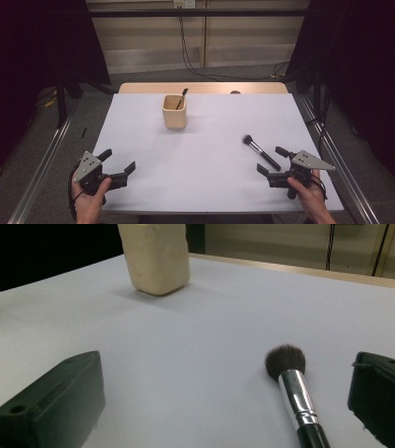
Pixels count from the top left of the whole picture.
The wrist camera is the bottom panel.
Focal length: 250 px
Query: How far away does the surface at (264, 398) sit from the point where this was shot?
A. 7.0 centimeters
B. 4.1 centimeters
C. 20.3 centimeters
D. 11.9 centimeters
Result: C
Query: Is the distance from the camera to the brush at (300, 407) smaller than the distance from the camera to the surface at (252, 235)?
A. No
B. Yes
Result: B
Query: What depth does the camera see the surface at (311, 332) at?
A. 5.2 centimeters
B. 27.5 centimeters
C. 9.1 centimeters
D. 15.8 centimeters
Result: B
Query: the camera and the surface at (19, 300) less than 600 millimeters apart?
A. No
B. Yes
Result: B
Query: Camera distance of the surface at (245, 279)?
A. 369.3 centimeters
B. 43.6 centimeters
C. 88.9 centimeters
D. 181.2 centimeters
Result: B
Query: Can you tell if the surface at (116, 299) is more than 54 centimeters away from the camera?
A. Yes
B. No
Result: B
